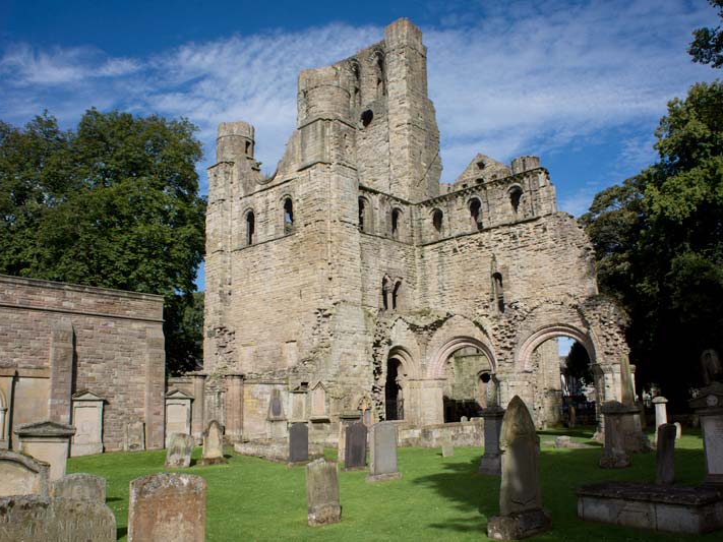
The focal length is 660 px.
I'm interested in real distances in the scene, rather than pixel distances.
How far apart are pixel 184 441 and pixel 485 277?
14.1 m

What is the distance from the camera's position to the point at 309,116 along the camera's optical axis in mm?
25586

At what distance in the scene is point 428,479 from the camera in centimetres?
1257

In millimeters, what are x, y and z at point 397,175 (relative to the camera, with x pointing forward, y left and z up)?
(30163, -1627, 4358)

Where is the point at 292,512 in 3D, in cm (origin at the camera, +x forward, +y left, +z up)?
(990, 103, -360)

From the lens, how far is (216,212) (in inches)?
1122

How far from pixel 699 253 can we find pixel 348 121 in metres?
13.5

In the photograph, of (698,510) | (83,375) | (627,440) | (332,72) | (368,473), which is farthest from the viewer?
(332,72)

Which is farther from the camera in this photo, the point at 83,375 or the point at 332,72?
the point at 332,72

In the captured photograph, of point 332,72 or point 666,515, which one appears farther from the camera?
point 332,72

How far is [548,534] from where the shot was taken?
7712 millimetres

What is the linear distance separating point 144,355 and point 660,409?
1549 centimetres

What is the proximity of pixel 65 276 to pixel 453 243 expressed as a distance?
1494cm

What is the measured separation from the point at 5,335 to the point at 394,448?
12151 millimetres

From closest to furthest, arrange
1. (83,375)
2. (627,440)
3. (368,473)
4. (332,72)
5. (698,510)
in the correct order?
(698,510), (368,473), (627,440), (83,375), (332,72)

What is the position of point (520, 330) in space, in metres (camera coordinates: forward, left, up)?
(23.71, -5.71, -2.16)

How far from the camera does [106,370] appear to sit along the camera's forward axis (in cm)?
2030

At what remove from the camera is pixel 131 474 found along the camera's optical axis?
14.2m

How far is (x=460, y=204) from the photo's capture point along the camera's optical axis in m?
27.3

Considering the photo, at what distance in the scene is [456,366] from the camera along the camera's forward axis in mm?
32547

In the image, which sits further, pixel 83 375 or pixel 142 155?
pixel 142 155

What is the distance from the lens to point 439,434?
1962cm

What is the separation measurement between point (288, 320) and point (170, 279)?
229 inches
